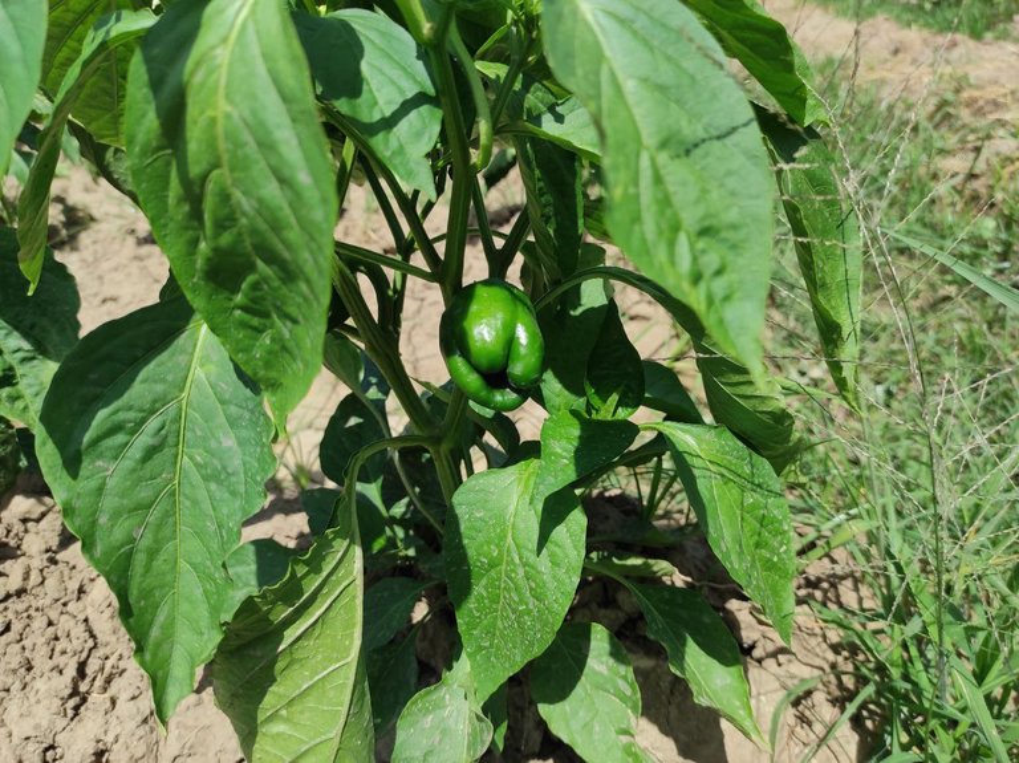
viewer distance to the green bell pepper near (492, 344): 0.561 m
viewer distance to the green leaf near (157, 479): 0.575 m
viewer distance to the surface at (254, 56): 0.438 m
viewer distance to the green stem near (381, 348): 0.620 m
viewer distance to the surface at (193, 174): 0.442 m
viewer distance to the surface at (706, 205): 0.427 m
